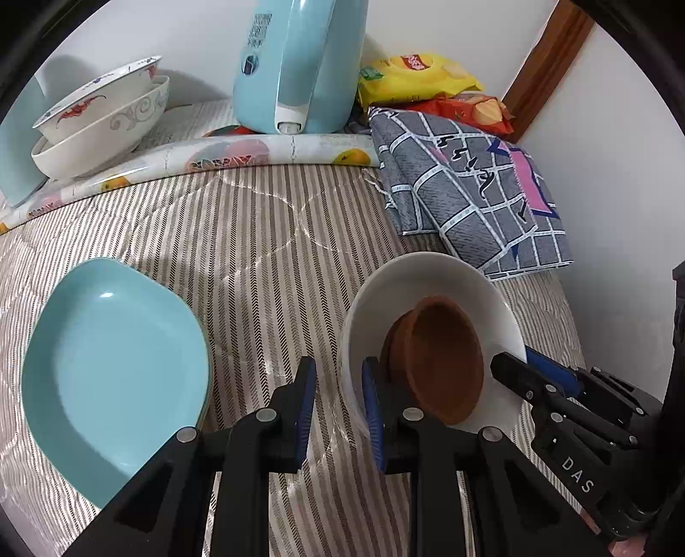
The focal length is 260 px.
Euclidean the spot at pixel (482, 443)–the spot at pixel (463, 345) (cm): 8.2
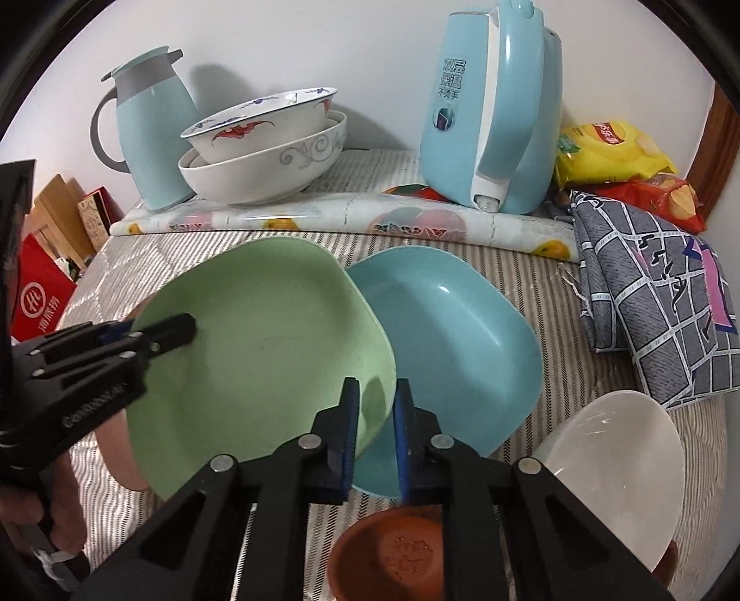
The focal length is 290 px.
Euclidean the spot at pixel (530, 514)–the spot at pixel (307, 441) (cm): 6.3
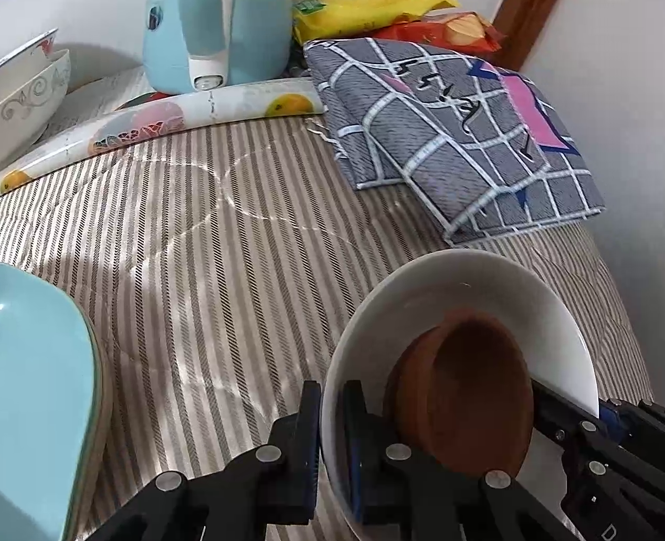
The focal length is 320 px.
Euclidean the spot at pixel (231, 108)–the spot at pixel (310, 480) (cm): 24.4
